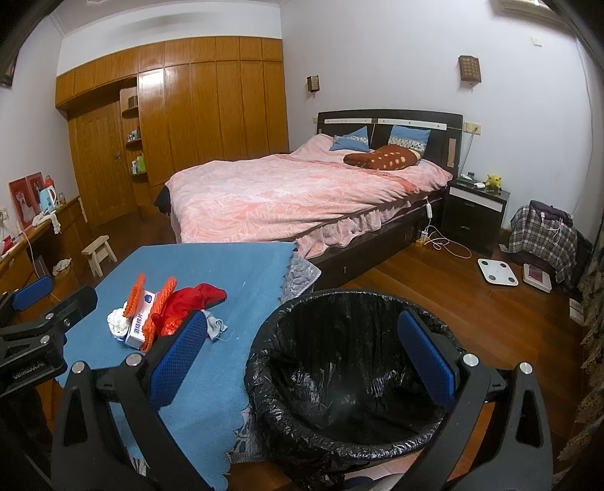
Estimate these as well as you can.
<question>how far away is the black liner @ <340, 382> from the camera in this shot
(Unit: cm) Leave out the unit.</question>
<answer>43.0</answer>
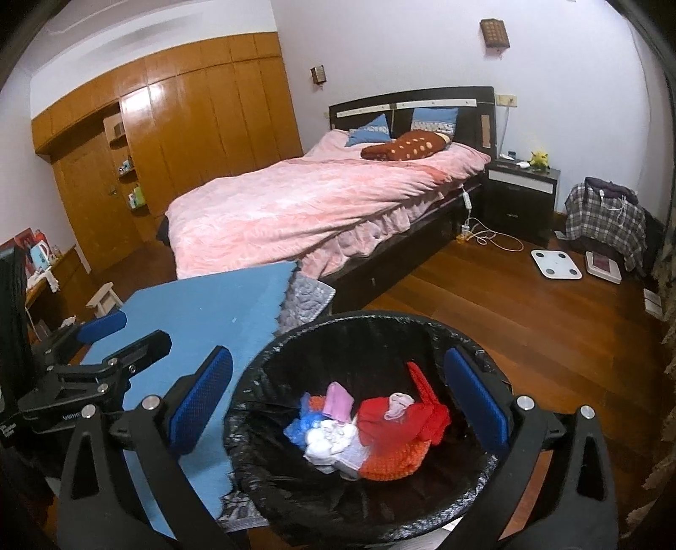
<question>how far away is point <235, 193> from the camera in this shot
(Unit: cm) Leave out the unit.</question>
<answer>138.9</answer>
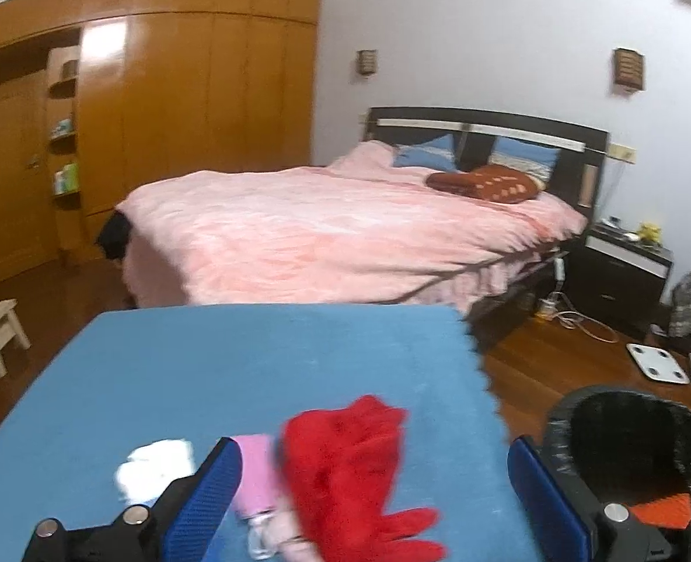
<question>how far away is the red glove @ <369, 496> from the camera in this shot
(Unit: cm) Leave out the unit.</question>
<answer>19.6</answer>
